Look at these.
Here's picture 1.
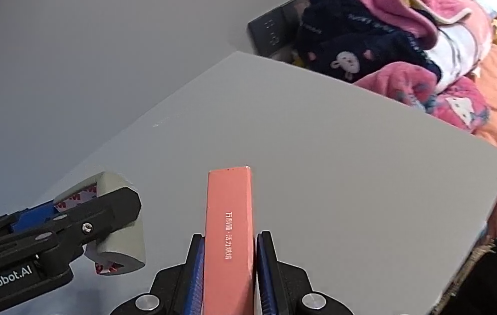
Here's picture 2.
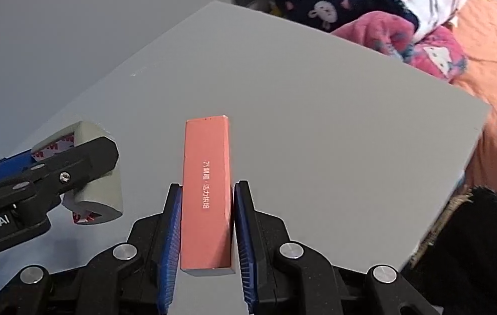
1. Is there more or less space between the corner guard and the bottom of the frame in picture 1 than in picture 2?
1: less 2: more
1
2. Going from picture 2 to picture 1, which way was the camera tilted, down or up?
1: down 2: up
2
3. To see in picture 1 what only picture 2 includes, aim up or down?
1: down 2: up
1
